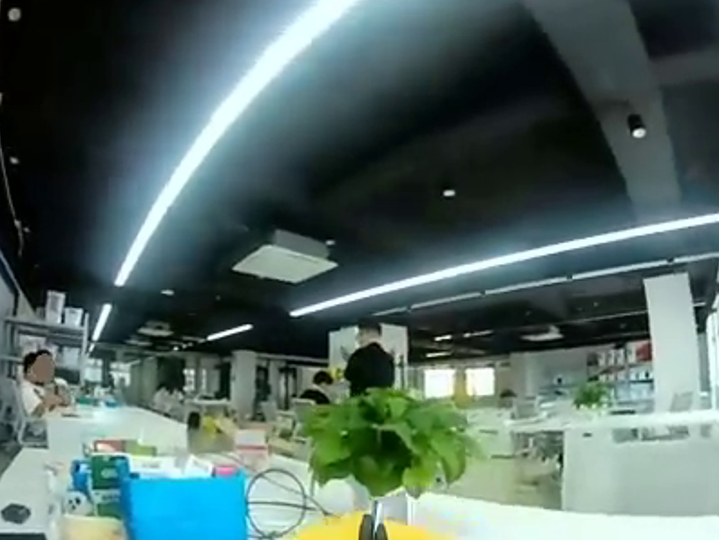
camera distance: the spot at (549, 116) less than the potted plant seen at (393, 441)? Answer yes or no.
No.

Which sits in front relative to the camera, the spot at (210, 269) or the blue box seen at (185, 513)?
The blue box seen at (185, 513).

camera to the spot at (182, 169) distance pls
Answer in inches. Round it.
99in.

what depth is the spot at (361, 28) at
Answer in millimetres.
1754mm.

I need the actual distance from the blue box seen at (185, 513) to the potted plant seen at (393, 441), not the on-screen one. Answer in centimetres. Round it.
40cm.

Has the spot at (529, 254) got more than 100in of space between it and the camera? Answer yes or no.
Yes.

